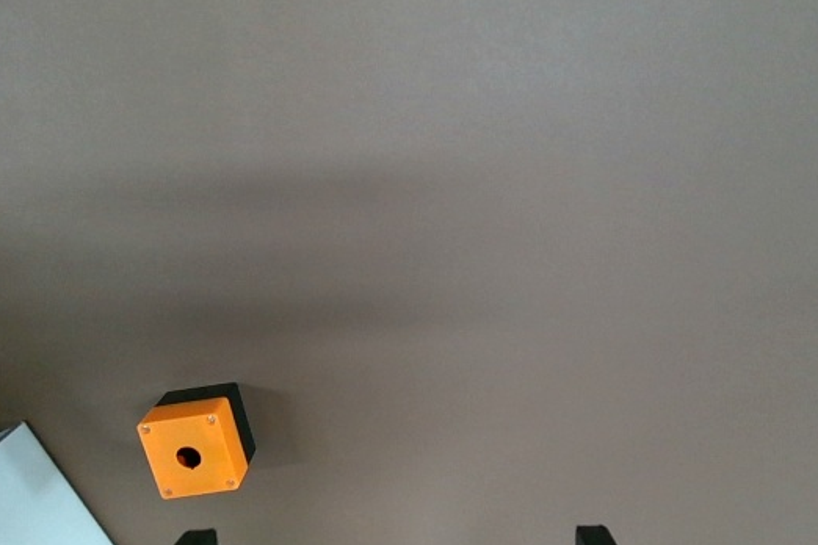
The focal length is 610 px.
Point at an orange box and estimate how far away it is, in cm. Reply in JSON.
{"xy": [195, 434], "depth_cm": 52.5}
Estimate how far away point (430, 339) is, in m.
0.565
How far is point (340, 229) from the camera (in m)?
0.529
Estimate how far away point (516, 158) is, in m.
0.512
